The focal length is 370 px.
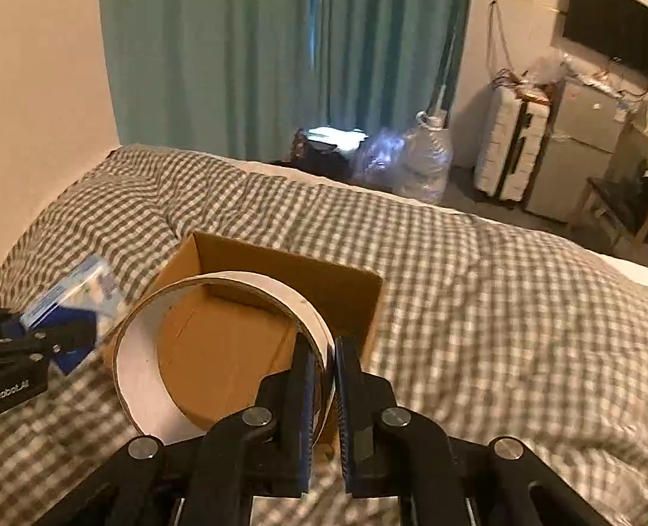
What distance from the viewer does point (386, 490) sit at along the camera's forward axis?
0.07 metres

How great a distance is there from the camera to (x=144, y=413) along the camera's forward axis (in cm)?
13.2

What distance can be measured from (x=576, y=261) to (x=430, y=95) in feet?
6.42

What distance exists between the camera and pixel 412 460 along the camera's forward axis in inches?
2.56

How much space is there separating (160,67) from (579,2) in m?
2.10

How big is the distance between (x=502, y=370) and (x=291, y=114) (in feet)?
6.45

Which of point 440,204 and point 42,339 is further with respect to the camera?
point 440,204

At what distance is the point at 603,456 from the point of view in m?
0.22

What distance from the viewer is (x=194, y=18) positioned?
1030 millimetres

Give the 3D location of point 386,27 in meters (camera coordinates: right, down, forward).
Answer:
(0.379, -1.409, 1.852)

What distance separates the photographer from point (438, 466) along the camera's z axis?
0.06 meters

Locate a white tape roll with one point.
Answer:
[218,357]

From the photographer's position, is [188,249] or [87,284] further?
[188,249]

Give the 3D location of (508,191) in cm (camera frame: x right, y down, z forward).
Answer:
(99.8, -37.8, 177.7)

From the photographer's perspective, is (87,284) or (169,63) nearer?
(87,284)

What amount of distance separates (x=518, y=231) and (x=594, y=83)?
1.59 metres

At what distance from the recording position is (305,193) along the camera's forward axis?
632 mm

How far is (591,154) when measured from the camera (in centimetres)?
148.1
